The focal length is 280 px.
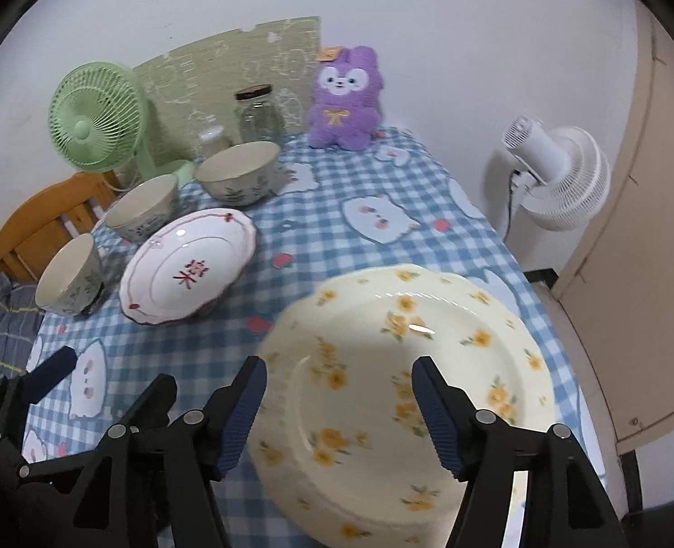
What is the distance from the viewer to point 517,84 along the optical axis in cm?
47.7

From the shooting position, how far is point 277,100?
50.3cm

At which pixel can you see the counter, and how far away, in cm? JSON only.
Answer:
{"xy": [322, 224], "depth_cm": 33.7}

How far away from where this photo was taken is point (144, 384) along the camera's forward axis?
0.669 feet

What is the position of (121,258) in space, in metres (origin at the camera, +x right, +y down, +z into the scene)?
(-0.334, -0.029, 0.338)

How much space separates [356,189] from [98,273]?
375 millimetres

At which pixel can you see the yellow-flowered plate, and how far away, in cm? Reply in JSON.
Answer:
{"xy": [454, 342], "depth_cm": 19.4}

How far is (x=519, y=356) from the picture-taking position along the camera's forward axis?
16.1cm

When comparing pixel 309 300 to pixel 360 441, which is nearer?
pixel 360 441

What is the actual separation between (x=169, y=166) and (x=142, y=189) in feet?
0.659

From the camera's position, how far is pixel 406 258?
0.920 feet

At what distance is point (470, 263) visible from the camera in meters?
0.276

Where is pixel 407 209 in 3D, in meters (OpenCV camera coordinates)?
(0.091, -0.084, 0.349)

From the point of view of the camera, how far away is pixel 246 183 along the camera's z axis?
1.056ft

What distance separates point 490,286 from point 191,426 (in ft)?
0.910

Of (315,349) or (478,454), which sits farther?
(315,349)

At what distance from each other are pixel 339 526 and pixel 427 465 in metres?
0.071

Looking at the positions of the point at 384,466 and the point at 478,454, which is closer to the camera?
the point at 478,454

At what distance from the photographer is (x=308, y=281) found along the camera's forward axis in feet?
0.890
